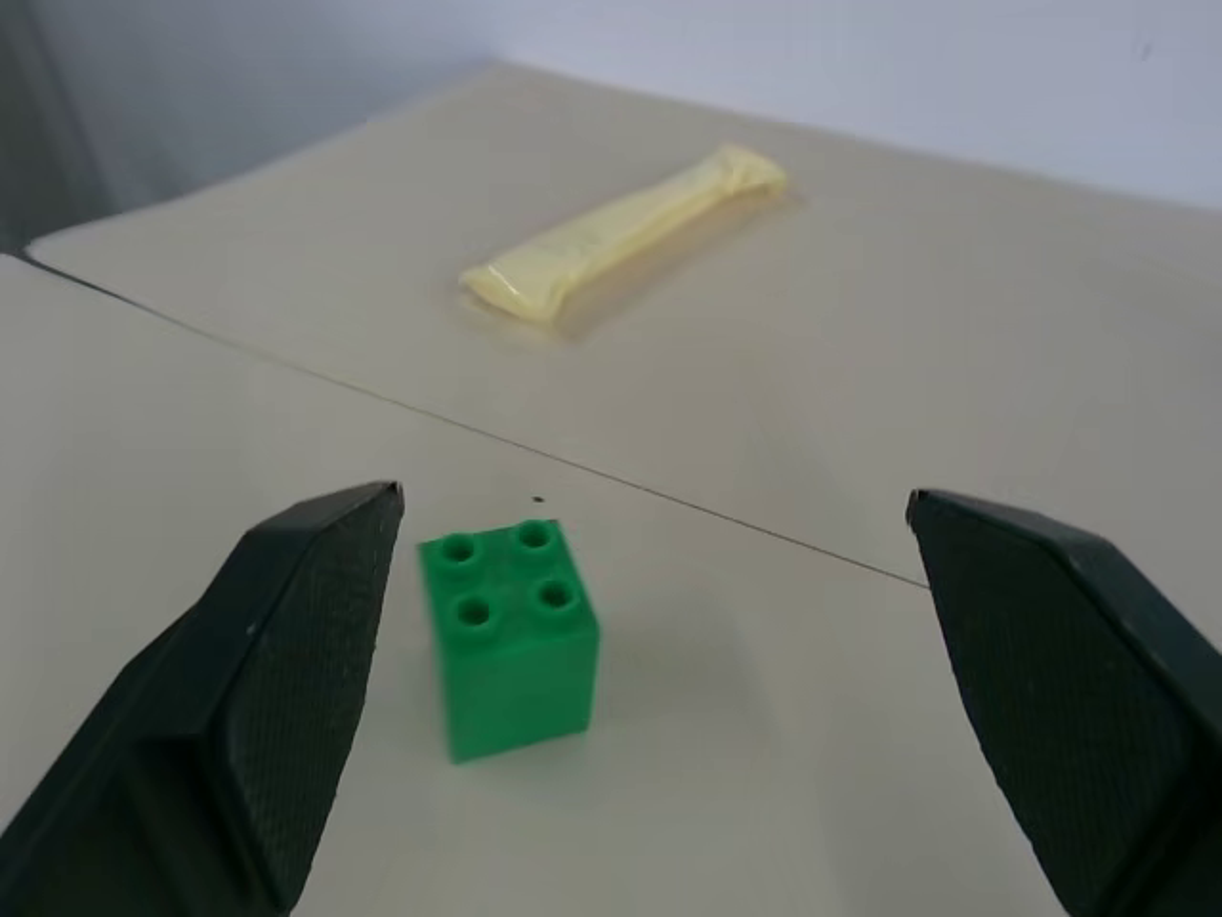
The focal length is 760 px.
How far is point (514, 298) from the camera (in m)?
0.297
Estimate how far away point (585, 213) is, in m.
0.370
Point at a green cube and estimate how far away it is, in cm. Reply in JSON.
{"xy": [516, 625], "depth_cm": 14.4}
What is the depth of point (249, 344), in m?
0.270
